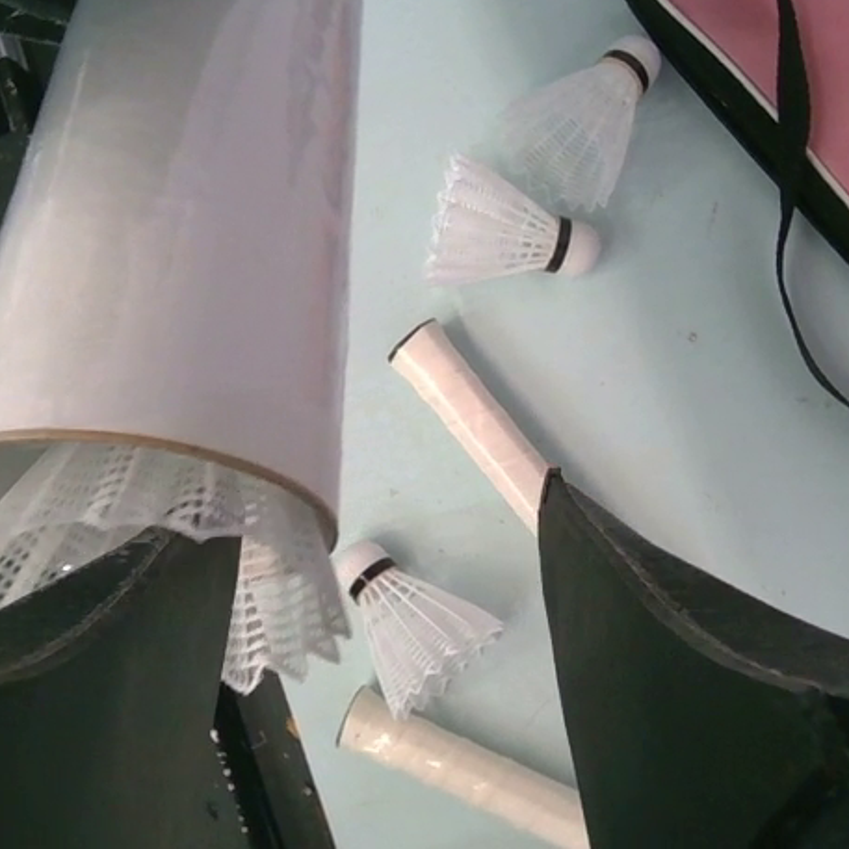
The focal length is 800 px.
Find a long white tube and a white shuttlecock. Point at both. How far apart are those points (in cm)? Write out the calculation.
Long white tube: at (415, 747), depth ≈ 37.0 cm
White shuttlecock: at (502, 236), depth ≈ 36.4 cm
Offset in the image plane ≈ 23.8 cm
Depth offset = 37.0 − 36.4 = 0.6 cm
Total distance = √(offset in the image plane² + depth offset²) = √(23.8² + 0.6²) = 23.8 cm
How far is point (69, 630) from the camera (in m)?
0.08
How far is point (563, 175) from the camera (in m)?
0.39
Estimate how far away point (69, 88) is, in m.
0.15
